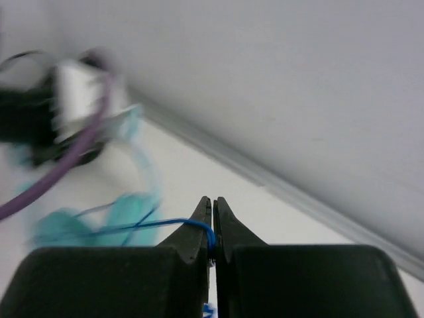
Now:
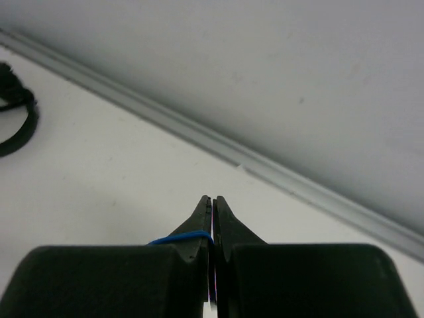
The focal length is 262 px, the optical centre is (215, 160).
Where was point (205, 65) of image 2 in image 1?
[247, 108]
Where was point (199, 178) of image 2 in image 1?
[234, 194]
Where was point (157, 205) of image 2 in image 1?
hidden
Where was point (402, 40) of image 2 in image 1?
[391, 107]
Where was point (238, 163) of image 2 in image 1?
[262, 185]
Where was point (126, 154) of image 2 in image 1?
[176, 171]
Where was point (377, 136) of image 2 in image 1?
[374, 170]
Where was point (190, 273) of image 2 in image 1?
on the gripper
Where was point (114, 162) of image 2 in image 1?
[167, 176]
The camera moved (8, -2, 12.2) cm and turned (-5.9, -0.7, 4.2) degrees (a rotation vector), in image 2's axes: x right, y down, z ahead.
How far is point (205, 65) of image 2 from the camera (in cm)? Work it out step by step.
Same point in image 1: (247, 108)
Lens distortion: small
Corrected for the turn = (247, 108) rotated by (5.9, 0.7, -4.2) degrees = (246, 77)
Disparity in x = 246 - 205 = 41 px
Pixels from centre = 246 - 215 = 31 px
Depth = (focal length · move right - pixels from centre · move ahead) / disparity = (262 · 8 - 31 · 12.2) / 41 = (2096 - 378.2) / 41 = 1717.8 / 41 = 41.9 cm
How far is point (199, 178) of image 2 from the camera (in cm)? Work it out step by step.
Same point in image 1: (234, 194)
Lens distortion: small
Corrected for the turn = (234, 194) rotated by (5.9, 0.7, -4.2) degrees = (239, 165)
Disparity in x = 239 - 199 = 40 px
Pixels from centre = 239 - 215 = 24 px
Depth = (focal length · move right - pixels from centre · move ahead) / disparity = (262 · 8 - 24 · 12.2) / 40 = (2096 - 292.8) / 40 = 1803.2 / 40 = 45.1 cm
